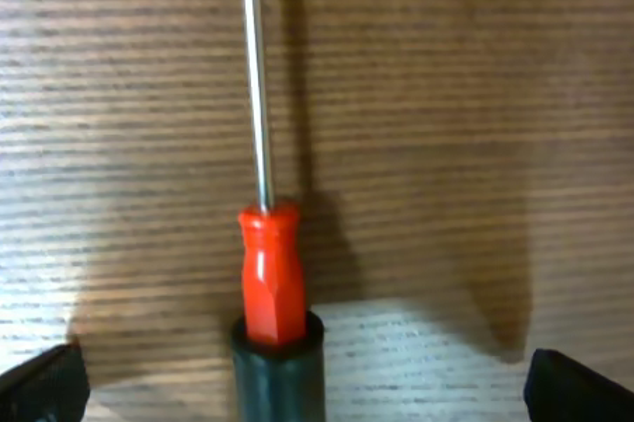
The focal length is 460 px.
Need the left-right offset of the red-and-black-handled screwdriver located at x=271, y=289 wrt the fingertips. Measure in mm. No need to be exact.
left: 6

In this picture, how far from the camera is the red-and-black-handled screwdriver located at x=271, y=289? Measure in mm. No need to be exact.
78

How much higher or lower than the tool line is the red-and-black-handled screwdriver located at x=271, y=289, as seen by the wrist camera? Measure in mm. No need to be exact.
up: 25

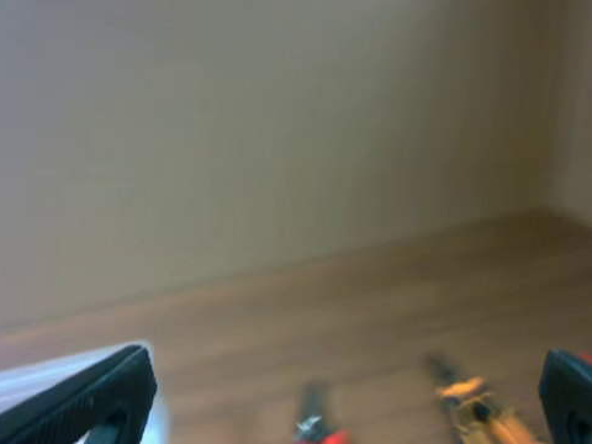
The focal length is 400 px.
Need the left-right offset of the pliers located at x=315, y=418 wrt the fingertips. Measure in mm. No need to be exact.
left: 34

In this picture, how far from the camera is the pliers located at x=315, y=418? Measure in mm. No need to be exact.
396

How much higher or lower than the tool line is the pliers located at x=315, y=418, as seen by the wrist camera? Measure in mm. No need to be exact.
down: 272

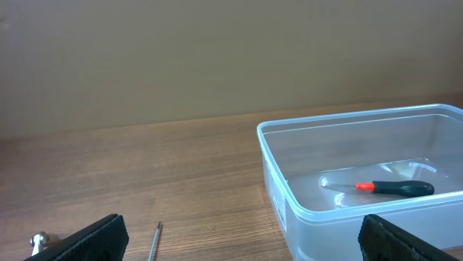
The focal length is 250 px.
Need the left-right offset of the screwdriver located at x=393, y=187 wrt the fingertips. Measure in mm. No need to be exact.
right: 207

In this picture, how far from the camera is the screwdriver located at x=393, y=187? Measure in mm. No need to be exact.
342

